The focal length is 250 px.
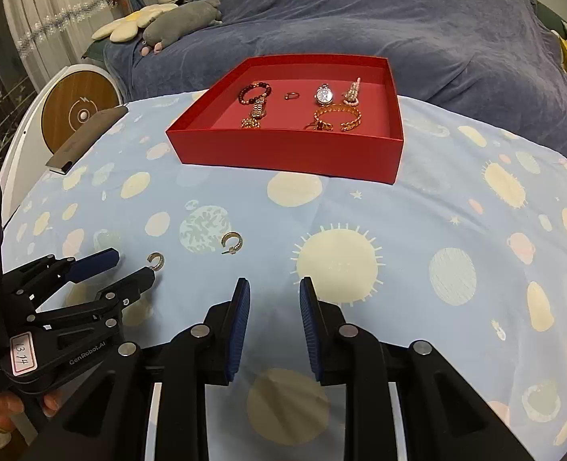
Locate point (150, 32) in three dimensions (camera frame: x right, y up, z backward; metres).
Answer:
(-0.616, 0.921, -0.745)

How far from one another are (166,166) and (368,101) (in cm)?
28.6

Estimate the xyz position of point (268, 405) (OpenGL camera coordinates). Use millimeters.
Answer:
(-8, -109, -126)

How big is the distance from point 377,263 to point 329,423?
4.60 inches

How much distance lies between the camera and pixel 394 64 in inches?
21.64

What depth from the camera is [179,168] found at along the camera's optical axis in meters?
0.268

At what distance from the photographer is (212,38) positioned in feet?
2.349

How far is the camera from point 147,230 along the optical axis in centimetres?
22.0

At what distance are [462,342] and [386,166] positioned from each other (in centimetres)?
15.5

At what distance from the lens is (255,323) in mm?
160

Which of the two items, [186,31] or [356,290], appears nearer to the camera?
[356,290]

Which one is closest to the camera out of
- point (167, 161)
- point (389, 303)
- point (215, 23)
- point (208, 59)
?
point (389, 303)

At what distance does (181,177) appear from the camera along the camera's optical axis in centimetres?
25.7

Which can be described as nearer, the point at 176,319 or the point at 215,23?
the point at 176,319

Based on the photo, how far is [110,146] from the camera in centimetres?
34.4

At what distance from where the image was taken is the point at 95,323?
102 millimetres

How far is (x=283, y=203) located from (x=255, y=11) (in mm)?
1220

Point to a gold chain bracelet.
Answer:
(338, 117)
